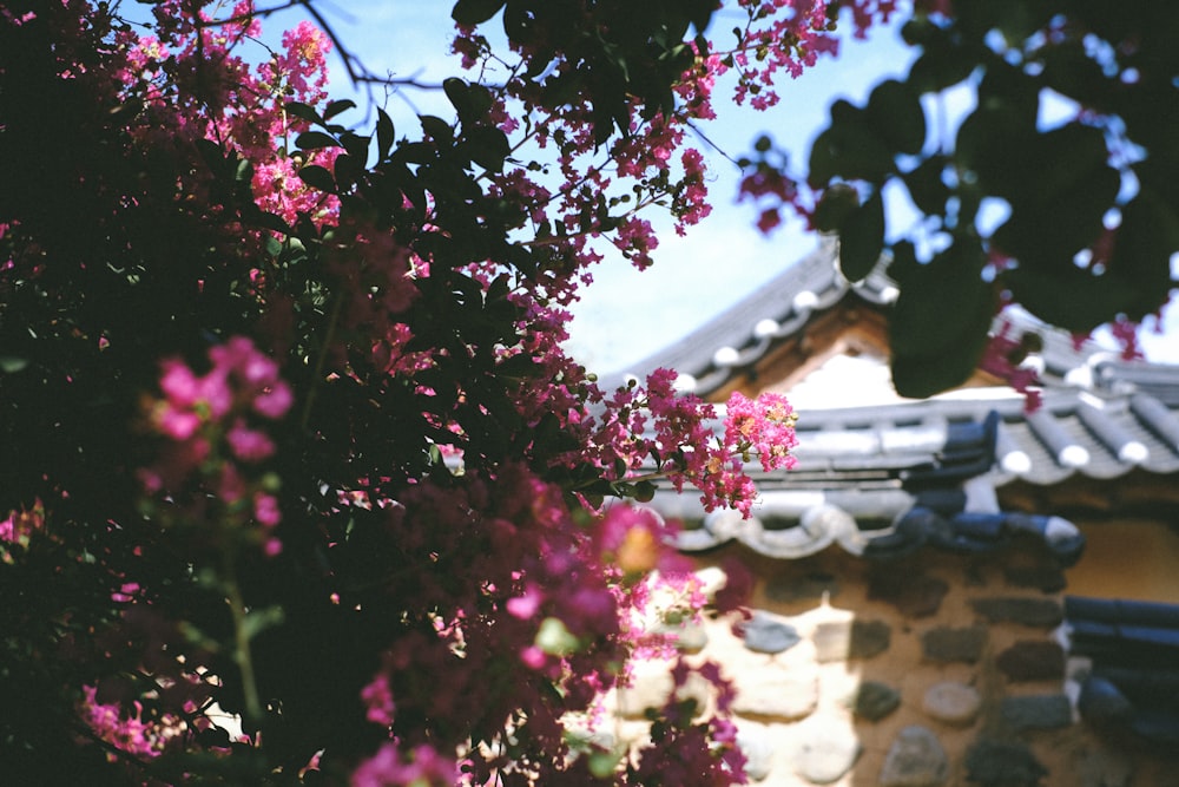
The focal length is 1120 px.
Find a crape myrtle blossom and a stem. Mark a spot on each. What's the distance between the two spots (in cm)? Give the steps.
Crape myrtle blossom: at (219, 433), depth ≈ 66.6 cm
Stem: at (242, 643), depth ≈ 66.6 cm
Offset across the image ≈ 12.6 cm
Depth offset = 66.6 - 66.6 = 0.0 cm
Total distance = √(offset across the image² + depth offset²) = √(12.6² + 0.0²) = 12.6 cm
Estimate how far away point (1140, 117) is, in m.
0.67
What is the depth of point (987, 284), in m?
0.67
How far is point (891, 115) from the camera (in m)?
0.69
